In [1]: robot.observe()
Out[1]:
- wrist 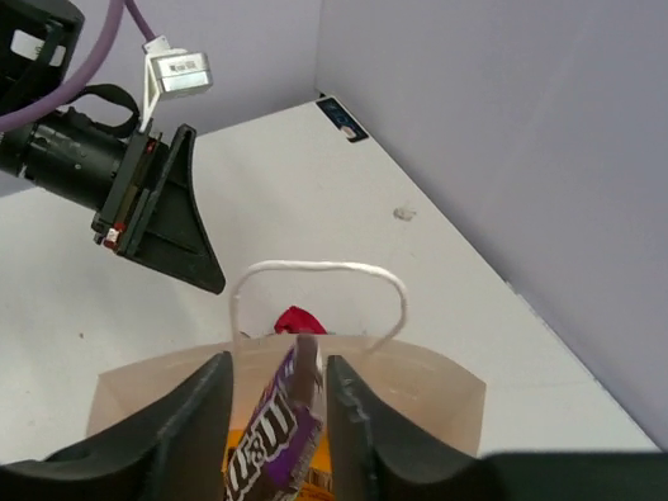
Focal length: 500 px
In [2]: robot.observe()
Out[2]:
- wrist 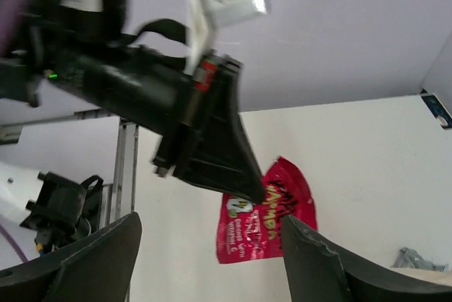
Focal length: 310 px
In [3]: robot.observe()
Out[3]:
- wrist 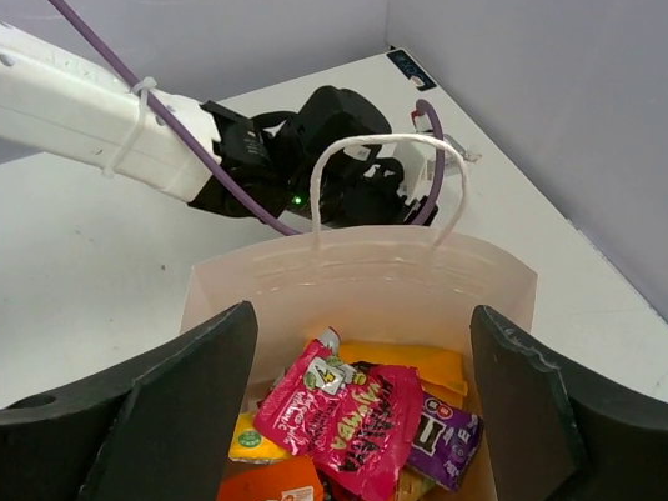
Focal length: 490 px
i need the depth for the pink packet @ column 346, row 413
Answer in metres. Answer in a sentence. The distance between the lens and the pink packet @ column 346, row 413 is 0.32 m.
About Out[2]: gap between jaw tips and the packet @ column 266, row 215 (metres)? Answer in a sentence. Measured from the fingertips, the packet @ column 266, row 215 is 0.13 m away.
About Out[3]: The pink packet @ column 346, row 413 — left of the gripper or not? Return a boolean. true
